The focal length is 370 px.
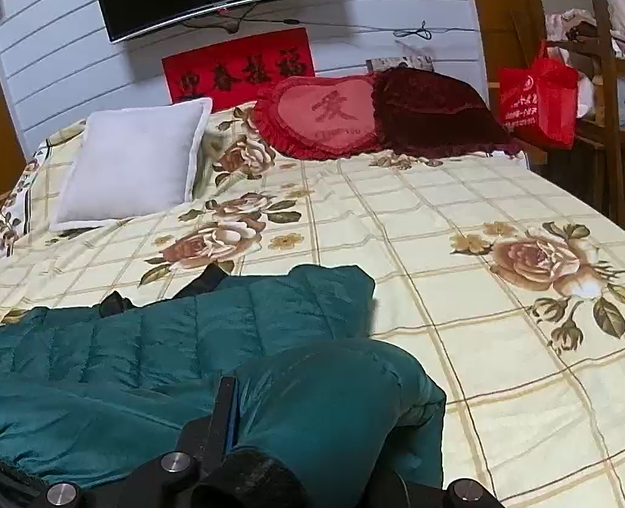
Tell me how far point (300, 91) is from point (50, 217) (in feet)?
2.888

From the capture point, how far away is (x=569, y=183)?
1029mm

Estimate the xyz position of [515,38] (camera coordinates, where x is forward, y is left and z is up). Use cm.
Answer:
(110.0, -80.2, 83.0)

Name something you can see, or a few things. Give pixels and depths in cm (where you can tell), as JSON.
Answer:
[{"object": "wooden chair", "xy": [612, 97]}, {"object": "red heart cushion", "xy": [325, 116], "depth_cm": 111.9}, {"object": "white pillow", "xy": [138, 168], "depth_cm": 86.9}, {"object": "bed", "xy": [553, 409], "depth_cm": 24.1}, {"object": "dark red cushion", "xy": [433, 109], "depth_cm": 114.3}, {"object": "dark teal quilted jacket", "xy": [156, 349], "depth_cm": 28.6}]

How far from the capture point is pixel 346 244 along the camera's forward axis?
541 millimetres

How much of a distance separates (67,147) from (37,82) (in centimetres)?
38.1

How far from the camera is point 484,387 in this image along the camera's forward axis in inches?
11.03

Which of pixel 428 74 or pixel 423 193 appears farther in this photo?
pixel 428 74

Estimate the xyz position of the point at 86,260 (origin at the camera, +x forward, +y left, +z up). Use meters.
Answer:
(0.665, 0.457, -0.005)

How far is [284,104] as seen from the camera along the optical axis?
1145mm

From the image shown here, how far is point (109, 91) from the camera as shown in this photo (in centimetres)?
110.1

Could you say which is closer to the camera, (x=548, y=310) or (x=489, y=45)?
(x=548, y=310)

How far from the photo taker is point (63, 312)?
16.69 inches

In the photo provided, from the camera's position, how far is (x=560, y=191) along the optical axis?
24.91 inches

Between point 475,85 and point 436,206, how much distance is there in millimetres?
918

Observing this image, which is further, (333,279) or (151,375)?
(333,279)

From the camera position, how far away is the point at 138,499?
0.193ft

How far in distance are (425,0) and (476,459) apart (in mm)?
1381
